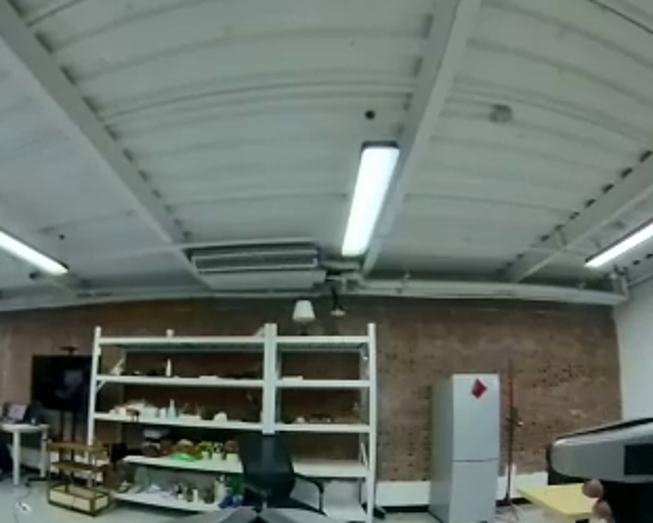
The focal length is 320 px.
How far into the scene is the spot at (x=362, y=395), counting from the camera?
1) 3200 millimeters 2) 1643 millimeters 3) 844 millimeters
1
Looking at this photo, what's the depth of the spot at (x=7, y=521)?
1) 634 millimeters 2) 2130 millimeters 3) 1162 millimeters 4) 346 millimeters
3
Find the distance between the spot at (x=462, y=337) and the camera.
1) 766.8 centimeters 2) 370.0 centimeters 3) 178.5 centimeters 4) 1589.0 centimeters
2
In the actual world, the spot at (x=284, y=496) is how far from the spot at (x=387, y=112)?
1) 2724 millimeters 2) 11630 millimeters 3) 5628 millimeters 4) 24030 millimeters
1
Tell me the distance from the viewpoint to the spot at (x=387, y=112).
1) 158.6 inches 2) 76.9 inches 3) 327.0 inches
2
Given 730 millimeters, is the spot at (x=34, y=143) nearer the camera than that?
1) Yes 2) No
2
